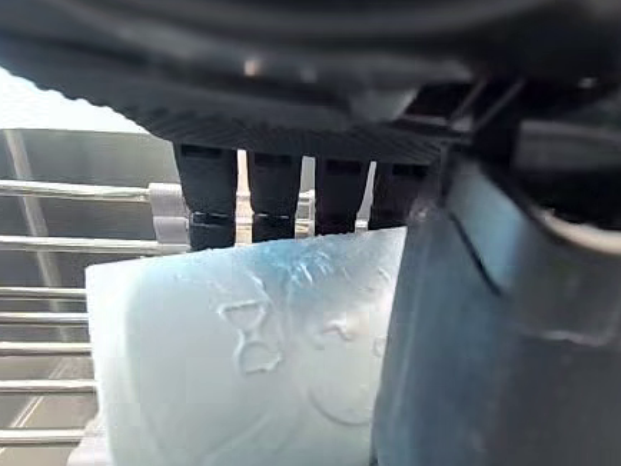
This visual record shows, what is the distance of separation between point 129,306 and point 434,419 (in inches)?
2.47

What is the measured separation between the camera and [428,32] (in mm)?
50

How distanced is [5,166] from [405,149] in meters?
0.41

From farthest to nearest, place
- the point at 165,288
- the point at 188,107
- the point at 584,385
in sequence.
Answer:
the point at 165,288, the point at 188,107, the point at 584,385

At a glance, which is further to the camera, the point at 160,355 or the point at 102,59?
the point at 160,355

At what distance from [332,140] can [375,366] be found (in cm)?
4.5

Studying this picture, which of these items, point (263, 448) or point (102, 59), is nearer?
point (102, 59)

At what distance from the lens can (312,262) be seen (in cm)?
10.3

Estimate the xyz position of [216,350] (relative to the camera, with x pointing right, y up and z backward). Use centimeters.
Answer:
(-1.9, -2.4, -8.8)

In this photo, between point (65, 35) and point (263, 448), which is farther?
point (263, 448)

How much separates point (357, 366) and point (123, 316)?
0.05 metres

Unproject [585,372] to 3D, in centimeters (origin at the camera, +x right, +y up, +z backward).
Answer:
(3.1, -1.6, -4.6)

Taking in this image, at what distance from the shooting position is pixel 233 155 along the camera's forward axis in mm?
116

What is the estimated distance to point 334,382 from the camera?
0.284 ft

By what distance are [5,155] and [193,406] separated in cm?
39.5

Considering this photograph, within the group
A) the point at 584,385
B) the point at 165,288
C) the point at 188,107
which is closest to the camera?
the point at 584,385

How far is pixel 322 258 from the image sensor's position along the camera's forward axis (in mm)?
104

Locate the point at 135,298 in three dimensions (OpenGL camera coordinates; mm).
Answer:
(-35, -13, -90)

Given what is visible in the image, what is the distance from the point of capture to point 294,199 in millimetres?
134

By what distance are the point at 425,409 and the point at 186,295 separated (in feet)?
0.18

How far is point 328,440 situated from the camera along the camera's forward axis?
83 millimetres

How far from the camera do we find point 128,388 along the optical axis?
0.08 meters

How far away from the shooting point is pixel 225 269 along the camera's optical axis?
9.9 centimetres
